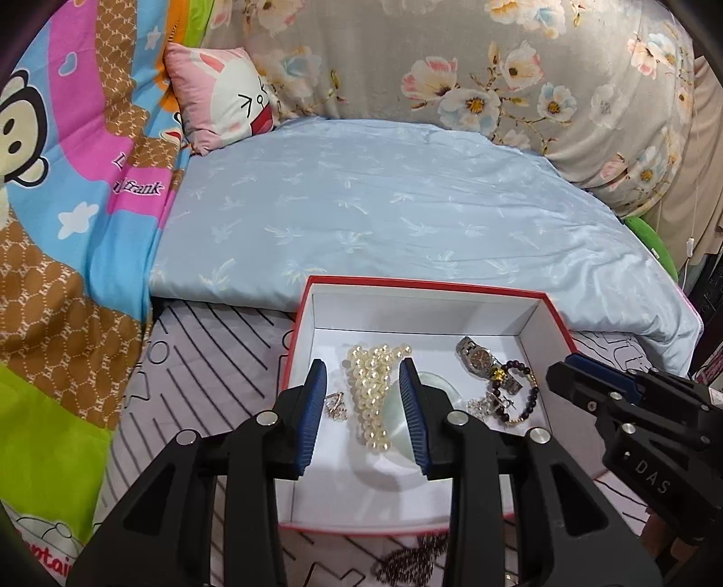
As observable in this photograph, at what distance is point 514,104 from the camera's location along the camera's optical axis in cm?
68.9

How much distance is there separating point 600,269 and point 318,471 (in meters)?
0.52

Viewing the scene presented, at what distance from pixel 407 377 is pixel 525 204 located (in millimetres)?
552

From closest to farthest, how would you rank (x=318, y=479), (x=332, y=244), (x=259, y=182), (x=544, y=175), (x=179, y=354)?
(x=318, y=479)
(x=179, y=354)
(x=332, y=244)
(x=259, y=182)
(x=544, y=175)

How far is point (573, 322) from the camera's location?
26.1cm

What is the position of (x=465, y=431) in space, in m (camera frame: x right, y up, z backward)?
(0.030, -0.040, -0.069)

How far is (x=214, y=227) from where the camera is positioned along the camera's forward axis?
1.017 ft

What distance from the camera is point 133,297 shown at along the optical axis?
226 mm

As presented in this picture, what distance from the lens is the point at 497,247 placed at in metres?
0.34

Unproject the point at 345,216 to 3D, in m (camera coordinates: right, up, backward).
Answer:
(-0.021, 0.099, -0.349)

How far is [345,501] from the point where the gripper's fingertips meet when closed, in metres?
0.11

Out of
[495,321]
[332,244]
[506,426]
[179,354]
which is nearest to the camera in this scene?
[506,426]

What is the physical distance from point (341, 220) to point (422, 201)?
0.495 ft

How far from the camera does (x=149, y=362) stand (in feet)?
0.67

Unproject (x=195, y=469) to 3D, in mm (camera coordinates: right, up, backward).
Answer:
(-44, -46, -52)

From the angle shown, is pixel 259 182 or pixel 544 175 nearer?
pixel 259 182

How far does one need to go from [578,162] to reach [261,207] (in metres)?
1.11

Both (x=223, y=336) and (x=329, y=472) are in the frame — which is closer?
(x=329, y=472)

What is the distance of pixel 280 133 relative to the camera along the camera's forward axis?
68.7 cm

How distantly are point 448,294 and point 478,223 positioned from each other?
0.21 meters

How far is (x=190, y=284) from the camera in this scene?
0.24 metres

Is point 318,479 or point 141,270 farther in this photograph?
point 141,270

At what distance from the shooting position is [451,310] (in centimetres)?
24.6

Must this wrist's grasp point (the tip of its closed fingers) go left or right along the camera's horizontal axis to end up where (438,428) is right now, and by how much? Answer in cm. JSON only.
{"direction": "right", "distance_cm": 2.3}

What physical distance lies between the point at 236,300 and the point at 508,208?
0.47m

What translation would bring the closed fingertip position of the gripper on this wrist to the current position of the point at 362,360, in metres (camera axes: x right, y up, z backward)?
(0.001, -0.018, -0.083)

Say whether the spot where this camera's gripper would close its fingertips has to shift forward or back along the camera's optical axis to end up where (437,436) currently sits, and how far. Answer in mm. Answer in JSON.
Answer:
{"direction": "back", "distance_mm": 59}
